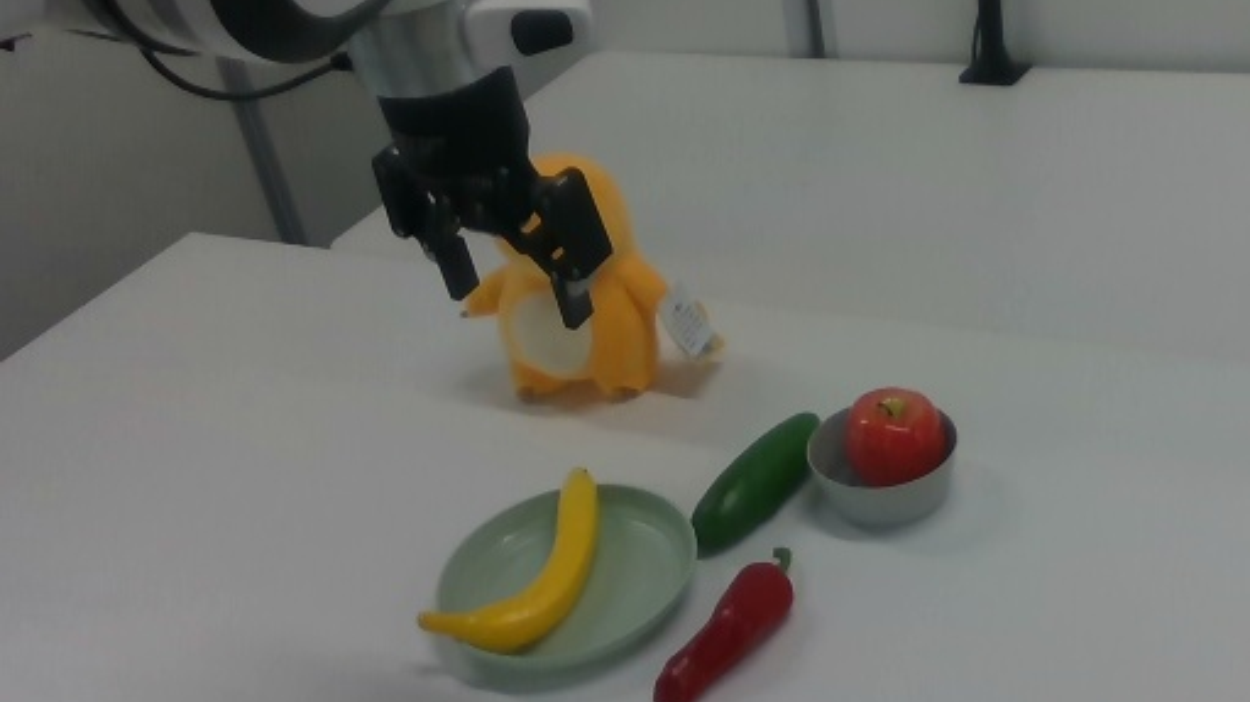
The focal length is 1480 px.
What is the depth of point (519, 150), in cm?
83.1
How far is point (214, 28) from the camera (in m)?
0.667
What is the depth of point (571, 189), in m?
0.829
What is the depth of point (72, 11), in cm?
70.7
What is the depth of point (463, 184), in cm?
85.4
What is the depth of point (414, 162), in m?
0.820
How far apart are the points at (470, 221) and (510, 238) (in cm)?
3.5
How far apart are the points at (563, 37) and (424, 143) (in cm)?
9.6
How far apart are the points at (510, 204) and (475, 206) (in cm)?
2.1
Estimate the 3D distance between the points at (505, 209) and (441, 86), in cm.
9.2
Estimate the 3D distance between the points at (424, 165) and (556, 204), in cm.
7.5
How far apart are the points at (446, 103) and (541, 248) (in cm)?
10.2
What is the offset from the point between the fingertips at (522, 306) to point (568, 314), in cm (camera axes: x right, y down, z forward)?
3.4, 0.6, -3.9
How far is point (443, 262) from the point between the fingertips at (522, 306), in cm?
5.5
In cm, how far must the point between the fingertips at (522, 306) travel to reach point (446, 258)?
5.5
